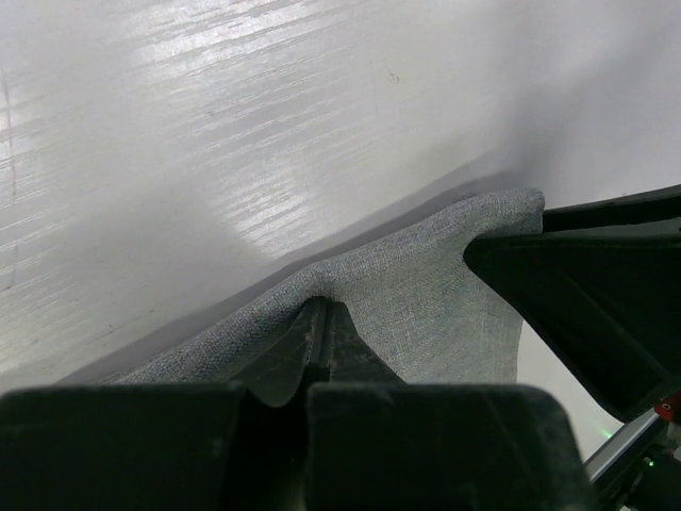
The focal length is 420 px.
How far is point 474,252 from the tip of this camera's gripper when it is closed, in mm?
67

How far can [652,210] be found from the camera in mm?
145

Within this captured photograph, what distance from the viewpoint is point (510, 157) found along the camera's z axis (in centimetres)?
17.9

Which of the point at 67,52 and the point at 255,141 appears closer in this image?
the point at 67,52

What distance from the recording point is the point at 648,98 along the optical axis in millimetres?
216

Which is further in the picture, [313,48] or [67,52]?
[313,48]

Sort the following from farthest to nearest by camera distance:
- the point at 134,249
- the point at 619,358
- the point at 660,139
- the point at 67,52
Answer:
1. the point at 660,139
2. the point at 619,358
3. the point at 134,249
4. the point at 67,52

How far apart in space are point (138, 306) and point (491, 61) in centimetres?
15.0

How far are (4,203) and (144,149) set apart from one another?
0.111 ft

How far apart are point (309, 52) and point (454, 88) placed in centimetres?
6.0

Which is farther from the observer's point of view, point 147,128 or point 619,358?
point 619,358

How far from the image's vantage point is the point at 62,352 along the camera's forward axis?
115 millimetres

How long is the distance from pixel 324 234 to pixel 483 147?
0.078 m

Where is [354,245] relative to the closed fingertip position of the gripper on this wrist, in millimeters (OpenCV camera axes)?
(10, -22, 4)

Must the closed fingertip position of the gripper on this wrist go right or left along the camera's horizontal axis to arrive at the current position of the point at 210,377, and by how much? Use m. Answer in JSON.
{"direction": "left", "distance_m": 0.038}

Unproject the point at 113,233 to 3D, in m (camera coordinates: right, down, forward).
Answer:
(-0.062, -0.008, 0.111)

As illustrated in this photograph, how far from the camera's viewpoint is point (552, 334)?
0.504 ft

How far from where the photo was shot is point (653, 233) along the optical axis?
11.9 cm

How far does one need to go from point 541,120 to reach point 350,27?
102 mm

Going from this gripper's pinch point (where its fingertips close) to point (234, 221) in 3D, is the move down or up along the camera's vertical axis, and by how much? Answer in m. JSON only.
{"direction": "up", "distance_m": 0.028}

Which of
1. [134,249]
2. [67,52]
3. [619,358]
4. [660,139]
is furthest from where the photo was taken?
[660,139]

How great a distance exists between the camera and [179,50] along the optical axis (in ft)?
0.345

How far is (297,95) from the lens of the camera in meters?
0.124

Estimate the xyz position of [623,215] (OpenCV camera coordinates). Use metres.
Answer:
(0.103, -0.017, 0.152)

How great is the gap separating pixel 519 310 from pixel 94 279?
0.148 m

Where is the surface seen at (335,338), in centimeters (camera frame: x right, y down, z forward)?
(-0.2, 1.9, 10.2)

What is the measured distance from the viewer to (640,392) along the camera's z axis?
0.431ft
